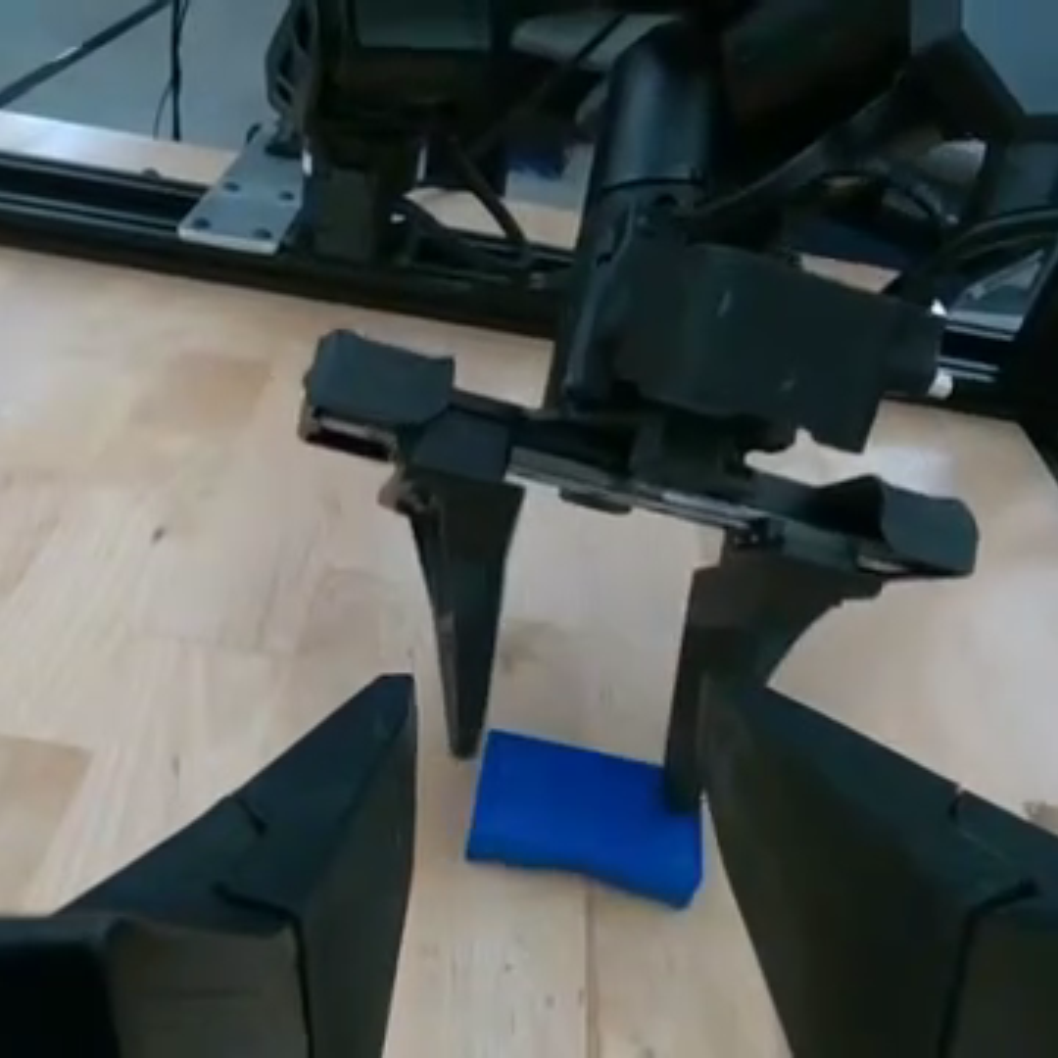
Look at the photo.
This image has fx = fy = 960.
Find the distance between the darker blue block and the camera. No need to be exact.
It's about 26 cm away.
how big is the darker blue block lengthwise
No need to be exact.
Probably 6 cm.
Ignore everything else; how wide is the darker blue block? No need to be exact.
I'd say 3 cm.
